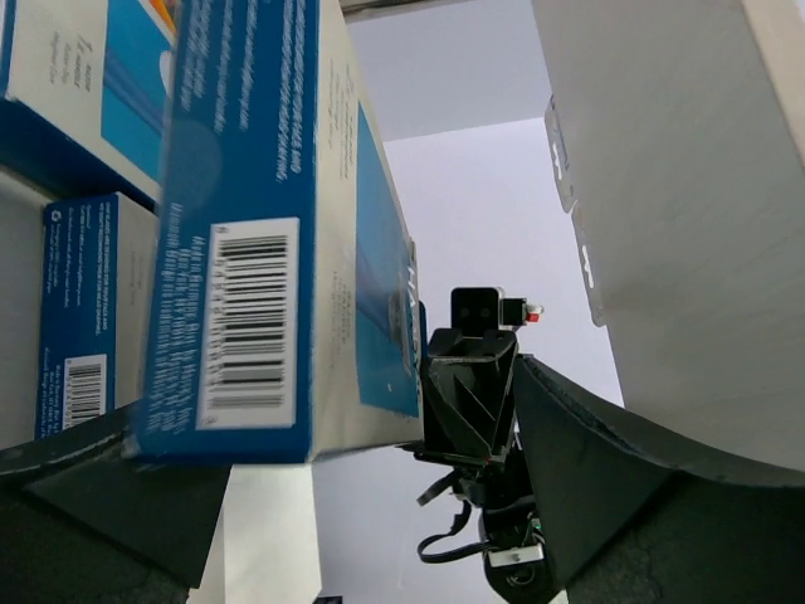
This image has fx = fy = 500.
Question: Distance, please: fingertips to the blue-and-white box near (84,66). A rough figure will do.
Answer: 7 in.

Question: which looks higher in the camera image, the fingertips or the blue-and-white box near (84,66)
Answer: The blue-and-white box near (84,66).

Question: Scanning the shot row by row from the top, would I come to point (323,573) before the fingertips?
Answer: No.

